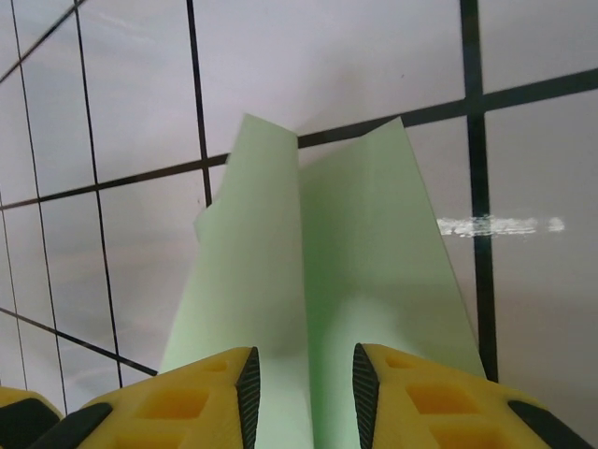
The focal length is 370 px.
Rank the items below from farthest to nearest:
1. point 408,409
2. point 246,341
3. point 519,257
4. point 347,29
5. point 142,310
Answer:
point 142,310, point 246,341, point 347,29, point 519,257, point 408,409

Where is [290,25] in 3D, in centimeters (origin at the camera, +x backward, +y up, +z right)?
(-11.4, 6.3, -0.3)

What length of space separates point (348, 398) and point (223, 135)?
10.1 centimetres

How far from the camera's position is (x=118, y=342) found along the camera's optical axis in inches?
8.38

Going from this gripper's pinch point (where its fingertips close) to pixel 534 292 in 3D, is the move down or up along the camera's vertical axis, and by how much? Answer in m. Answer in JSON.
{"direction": "up", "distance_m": 0.020}

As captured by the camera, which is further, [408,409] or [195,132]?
[195,132]

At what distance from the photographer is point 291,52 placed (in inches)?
4.53

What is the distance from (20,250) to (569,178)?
381 millimetres

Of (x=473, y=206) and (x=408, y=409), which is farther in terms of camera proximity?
(x=473, y=206)

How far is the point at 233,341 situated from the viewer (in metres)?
0.145

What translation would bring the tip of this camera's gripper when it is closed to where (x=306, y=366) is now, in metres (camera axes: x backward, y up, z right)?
(-0.032, -0.012, 0.001)

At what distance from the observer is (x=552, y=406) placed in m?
0.081

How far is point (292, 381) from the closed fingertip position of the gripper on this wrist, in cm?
4.1

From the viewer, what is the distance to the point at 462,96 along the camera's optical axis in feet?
0.282

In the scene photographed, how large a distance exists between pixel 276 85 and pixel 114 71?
0.111m

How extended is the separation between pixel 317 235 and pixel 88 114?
16.9 centimetres

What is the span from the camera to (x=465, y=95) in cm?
8.5

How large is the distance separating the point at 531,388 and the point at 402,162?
61mm

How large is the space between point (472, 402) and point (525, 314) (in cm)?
3.1

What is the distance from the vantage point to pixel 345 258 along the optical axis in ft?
0.362

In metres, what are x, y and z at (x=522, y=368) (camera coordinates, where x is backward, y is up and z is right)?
(-0.084, -0.032, 0.051)

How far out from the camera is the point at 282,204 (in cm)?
12.3

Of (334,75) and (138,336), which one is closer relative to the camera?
(334,75)

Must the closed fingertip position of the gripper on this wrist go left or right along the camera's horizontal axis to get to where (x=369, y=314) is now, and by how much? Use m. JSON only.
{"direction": "right", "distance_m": 0.019}

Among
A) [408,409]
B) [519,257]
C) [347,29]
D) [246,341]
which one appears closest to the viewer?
[408,409]

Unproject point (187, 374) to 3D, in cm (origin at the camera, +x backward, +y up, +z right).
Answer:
(-7.5, -3.0, -2.3)

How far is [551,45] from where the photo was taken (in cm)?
7.4
